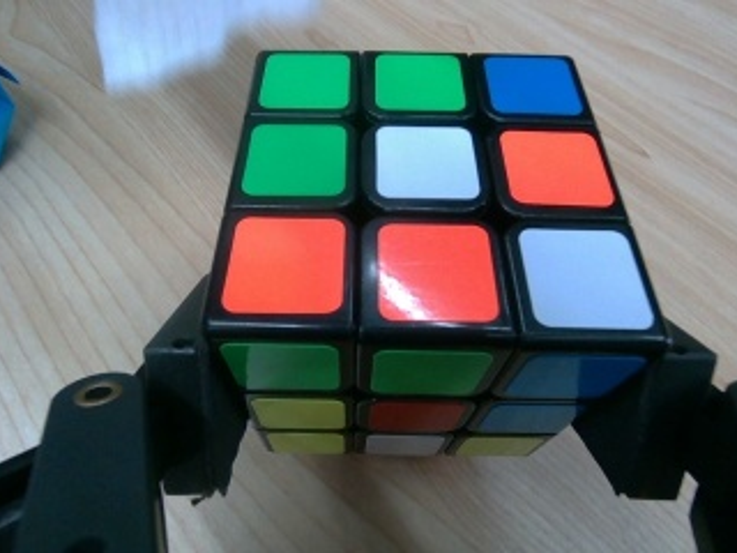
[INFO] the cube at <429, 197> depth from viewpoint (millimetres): 62
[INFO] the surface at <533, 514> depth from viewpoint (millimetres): 124
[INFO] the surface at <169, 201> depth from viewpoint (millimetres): 167
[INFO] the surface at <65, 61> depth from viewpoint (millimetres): 202
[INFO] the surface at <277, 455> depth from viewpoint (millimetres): 126
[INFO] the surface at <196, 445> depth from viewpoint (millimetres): 63
